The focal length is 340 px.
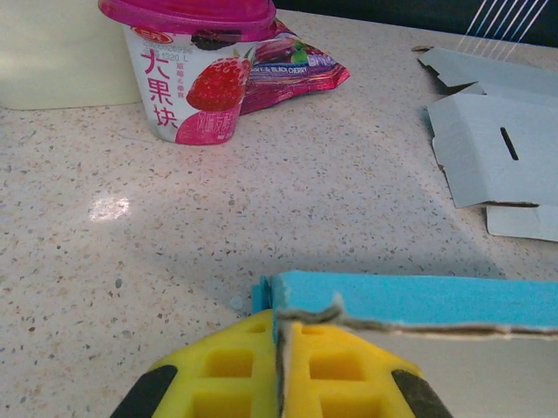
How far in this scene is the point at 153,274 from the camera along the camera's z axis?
186 millimetres

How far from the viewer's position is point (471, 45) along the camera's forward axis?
0.509 m

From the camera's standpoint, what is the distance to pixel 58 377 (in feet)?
0.486

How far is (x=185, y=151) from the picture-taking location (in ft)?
0.831

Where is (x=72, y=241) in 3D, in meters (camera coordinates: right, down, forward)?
(-0.116, 0.019, 0.190)

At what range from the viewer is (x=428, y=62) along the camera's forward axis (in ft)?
1.377

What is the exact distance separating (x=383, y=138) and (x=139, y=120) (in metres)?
0.210

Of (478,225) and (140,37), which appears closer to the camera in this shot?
(140,37)

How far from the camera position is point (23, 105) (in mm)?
246

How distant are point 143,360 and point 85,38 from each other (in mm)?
206

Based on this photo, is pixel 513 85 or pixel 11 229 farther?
pixel 513 85

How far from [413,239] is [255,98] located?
169 mm

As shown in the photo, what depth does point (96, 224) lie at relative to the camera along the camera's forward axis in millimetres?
200

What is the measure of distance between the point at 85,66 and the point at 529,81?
0.491 metres

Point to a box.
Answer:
[410,300]

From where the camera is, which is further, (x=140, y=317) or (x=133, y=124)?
(x=133, y=124)

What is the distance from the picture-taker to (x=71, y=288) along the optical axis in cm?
17.3

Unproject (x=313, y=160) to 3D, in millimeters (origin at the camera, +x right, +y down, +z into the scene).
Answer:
(28, -38, 273)
